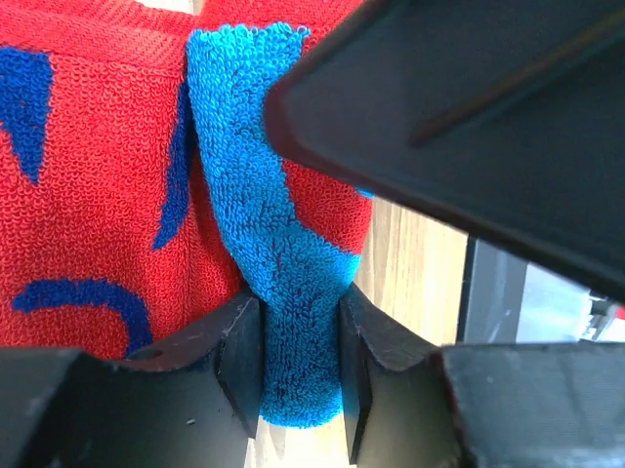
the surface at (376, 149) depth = 6.6cm.
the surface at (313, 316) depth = 11.8cm.
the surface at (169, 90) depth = 10.7cm.
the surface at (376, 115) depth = 6.5cm.
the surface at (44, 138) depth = 9.4cm.
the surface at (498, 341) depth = 37.5cm.
